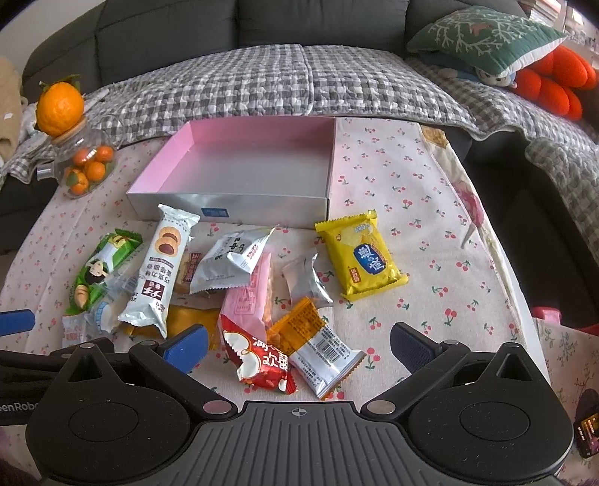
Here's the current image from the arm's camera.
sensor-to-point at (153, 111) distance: 43.0 centimeters
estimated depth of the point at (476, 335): 21.3 centimeters
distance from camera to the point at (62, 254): 30.8 centimeters
